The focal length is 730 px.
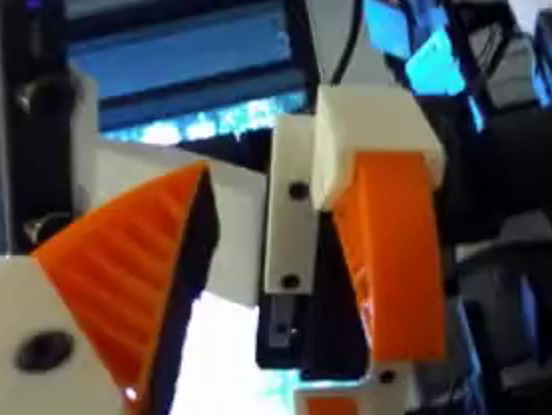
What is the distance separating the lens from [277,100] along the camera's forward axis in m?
3.74

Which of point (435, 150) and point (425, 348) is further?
point (435, 150)

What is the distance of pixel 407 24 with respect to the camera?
1125 mm

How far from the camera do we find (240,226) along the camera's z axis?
31.8 cm

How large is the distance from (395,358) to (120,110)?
150.79 inches

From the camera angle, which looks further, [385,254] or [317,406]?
[317,406]

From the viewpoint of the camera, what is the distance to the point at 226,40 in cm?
384.5

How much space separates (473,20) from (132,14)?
127.32 inches

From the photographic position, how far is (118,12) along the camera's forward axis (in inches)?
154.14

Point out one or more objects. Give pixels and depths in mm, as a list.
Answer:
- white holder (371,126): 222 mm

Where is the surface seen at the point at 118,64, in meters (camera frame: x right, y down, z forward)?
(-0.810, -0.751, 3.926)

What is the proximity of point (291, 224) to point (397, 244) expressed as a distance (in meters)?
0.09

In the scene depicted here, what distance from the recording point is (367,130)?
0.721ft

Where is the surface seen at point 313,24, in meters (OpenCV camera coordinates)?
(0.193, -0.929, 3.667)

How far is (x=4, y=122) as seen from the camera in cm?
33.1

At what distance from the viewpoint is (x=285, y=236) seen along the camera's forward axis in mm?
281

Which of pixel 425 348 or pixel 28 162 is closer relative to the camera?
pixel 425 348
